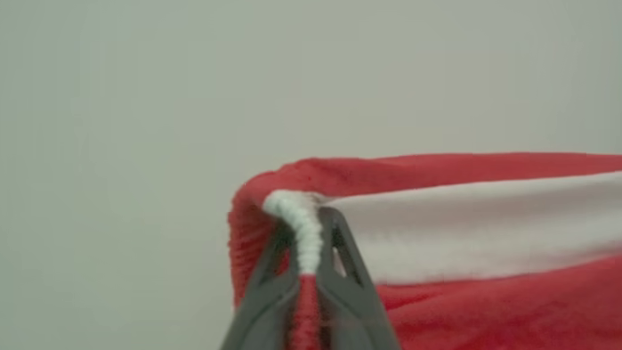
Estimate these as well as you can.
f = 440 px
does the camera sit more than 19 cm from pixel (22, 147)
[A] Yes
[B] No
A

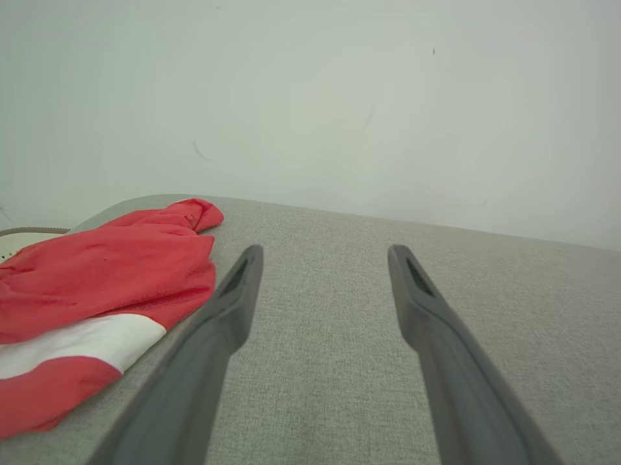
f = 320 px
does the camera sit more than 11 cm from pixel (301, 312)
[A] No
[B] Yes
B

